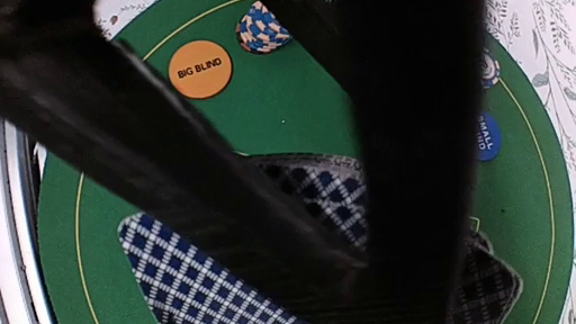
If the orange disc near [200, 66] must leave the photo by the nearest side, which way does it travel, left or right?
left
If the camera had to dodge the orange disc near [200, 66], which way should it dodge, left or right?
right
Scanning this photo from top to bottom, which of the orange disc near [200, 66] or the blue disc near [491, 149] do you reach last?
the blue disc
Is the blue disc near [491, 149]'s pixel x-coordinate less than half the image width?
no
